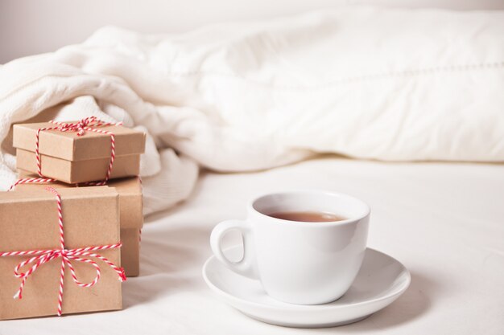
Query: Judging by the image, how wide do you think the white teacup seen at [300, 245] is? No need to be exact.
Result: About 8 cm across.
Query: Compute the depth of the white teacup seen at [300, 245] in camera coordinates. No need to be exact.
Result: I'd say 67 cm.
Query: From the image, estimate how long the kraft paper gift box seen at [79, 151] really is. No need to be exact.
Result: I make the kraft paper gift box seen at [79, 151] about 11 cm.
